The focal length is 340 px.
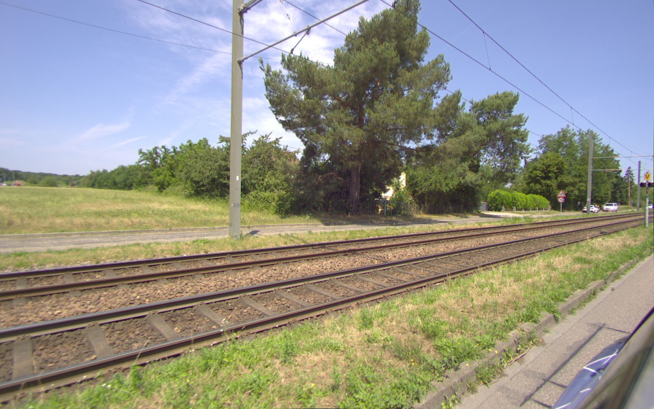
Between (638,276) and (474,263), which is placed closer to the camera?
(638,276)

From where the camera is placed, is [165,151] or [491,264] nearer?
[491,264]

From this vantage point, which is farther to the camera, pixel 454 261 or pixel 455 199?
pixel 455 199

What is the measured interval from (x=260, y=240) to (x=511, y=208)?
47.2m

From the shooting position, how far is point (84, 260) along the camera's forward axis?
8107mm

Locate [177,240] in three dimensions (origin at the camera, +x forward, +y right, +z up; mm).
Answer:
(12294, -5271, -1385)

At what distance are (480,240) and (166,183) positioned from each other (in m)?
55.3

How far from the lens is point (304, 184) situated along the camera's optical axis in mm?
24166

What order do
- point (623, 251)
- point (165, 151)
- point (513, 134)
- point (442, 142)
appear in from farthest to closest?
1. point (165, 151)
2. point (513, 134)
3. point (442, 142)
4. point (623, 251)

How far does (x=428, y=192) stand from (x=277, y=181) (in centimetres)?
1513

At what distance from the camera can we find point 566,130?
215ft

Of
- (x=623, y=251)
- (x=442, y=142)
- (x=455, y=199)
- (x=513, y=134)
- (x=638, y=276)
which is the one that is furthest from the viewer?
(x=455, y=199)

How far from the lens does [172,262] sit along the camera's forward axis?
8518 millimetres

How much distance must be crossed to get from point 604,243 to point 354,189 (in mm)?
16123

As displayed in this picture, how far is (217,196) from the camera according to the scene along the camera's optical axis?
38.7 m

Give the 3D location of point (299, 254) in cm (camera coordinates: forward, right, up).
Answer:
(933, -65, -144)

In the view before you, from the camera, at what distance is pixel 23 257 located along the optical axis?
7.79m

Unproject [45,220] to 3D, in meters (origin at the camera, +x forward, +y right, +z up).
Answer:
(14.49, -11.86, -0.83)

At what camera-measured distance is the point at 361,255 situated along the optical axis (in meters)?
10.0

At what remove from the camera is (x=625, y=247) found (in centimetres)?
1022

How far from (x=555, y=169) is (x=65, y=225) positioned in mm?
67691

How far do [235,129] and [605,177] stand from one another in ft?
274

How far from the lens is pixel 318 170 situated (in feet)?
97.0
